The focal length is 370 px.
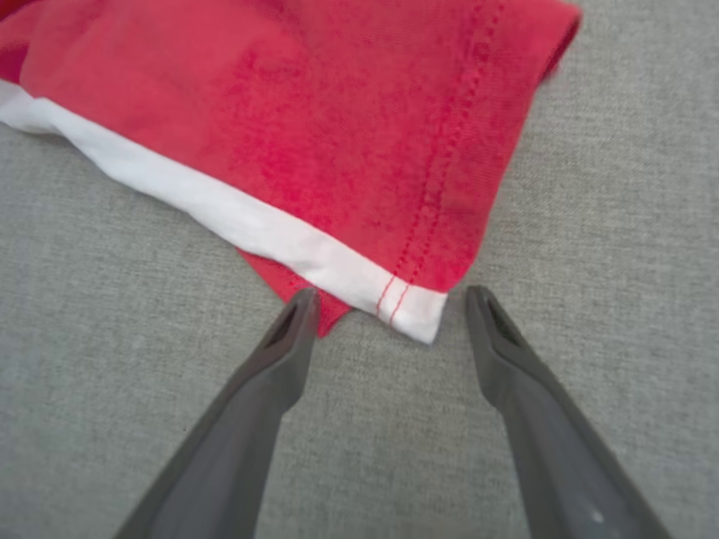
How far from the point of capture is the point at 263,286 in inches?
4.48

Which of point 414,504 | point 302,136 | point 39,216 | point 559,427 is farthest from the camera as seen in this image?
point 39,216

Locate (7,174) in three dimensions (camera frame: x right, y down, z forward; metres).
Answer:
(-0.141, -0.038, 0.148)

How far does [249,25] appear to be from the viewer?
0.116m

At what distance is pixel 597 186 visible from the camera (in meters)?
0.105

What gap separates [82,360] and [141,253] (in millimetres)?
37

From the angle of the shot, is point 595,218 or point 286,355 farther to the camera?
point 595,218

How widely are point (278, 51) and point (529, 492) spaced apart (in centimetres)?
13.0

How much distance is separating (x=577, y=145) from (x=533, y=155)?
14 mm

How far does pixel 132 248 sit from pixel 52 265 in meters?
0.031

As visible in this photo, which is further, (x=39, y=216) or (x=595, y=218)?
(x=39, y=216)

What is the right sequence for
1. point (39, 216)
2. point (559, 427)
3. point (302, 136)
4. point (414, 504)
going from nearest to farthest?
point (559, 427) < point (414, 504) < point (302, 136) < point (39, 216)

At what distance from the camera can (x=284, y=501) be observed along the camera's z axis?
3.79 inches

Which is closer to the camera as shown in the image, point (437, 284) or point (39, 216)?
point (437, 284)

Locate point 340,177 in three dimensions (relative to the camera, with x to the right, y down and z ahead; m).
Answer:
(-0.006, -0.027, 0.108)

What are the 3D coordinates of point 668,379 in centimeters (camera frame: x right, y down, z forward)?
(7.7, 2.8, 8.8)

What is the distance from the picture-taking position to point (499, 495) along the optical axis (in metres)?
0.089

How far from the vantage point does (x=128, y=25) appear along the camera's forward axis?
0.127m

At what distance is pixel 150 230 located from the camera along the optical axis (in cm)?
12.7

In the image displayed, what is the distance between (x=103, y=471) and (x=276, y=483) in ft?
0.174

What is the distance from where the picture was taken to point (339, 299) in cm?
11.0

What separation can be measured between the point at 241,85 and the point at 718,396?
0.155m

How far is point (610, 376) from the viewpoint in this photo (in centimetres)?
9.0
